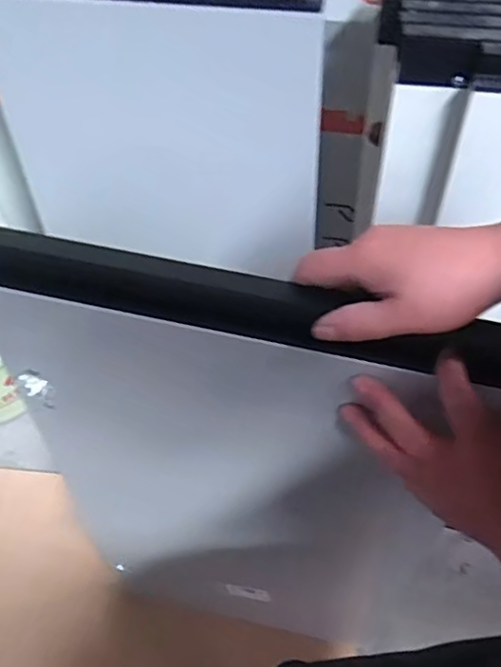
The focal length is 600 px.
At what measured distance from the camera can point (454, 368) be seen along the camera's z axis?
37.0cm

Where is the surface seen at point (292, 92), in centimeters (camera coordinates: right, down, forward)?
(5.8, -28.7, 77.3)

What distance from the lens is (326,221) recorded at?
1.033 metres

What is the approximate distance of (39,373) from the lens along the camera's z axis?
516 mm

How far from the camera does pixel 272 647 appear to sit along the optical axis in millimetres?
943

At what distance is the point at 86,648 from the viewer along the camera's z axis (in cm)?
92.9

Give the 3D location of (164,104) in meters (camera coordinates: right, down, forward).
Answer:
(-0.103, -0.281, 0.812)

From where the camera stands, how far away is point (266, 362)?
16.74 inches

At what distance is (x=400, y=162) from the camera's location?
0.759m

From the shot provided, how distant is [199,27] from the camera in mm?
718

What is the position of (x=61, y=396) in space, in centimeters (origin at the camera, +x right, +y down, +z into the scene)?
(-16.4, 6.2, 53.9)

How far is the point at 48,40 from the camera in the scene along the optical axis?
2.493ft
